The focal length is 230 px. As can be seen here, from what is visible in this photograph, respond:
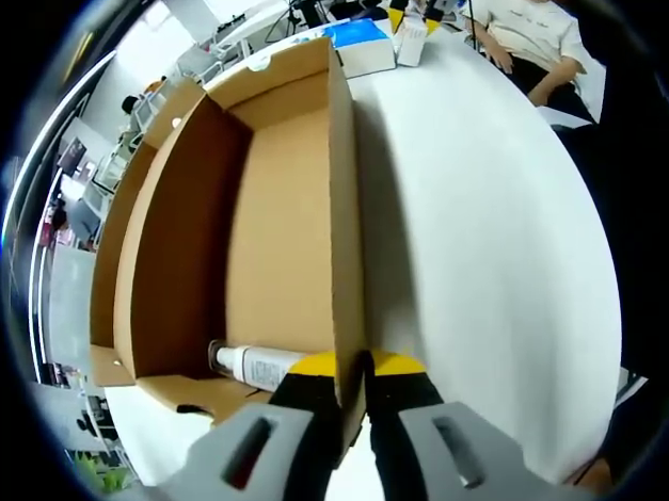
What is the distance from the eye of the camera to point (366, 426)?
12.7cm

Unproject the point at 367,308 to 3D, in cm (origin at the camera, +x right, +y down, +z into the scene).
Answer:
(2.3, 4.0, 15.2)

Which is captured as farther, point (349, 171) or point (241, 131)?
point (241, 131)

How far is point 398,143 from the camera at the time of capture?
18.2 centimetres

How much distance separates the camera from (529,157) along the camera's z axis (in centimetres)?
13.7

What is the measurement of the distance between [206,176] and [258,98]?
0.106 metres

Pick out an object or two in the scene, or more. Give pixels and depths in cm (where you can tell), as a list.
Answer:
- white tube (255, 365): 12.9 cm
- seated person (538, 36)
- white worktop (474, 230): 14.2 cm
- open shoe box (271, 208): 19.9 cm

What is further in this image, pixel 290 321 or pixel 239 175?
pixel 239 175

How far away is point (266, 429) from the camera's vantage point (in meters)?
0.048

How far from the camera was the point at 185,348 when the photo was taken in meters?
0.146

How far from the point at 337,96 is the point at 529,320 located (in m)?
0.208

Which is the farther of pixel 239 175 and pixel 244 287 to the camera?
pixel 239 175

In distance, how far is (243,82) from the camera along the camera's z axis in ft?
0.585

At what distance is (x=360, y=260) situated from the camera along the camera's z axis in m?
0.143

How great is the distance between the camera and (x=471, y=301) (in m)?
0.130

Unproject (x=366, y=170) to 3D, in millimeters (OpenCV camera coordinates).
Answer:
(27, -69, 184)

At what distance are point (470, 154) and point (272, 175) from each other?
0.187 metres
